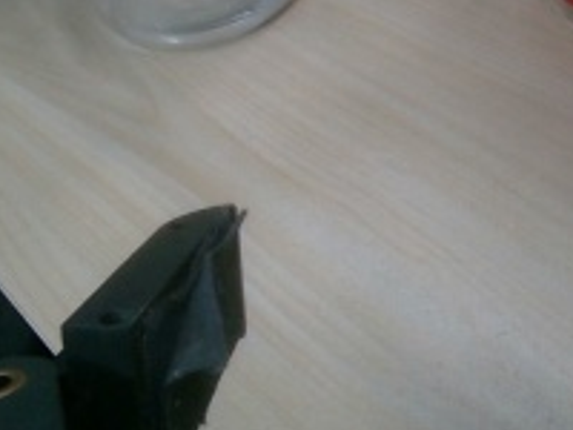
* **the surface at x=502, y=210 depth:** 155 millimetres.
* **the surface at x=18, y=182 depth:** 206 millimetres.
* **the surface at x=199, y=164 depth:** 192 millimetres.
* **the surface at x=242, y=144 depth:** 192 millimetres.
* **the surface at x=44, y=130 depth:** 218 millimetres.
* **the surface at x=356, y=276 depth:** 156 millimetres.
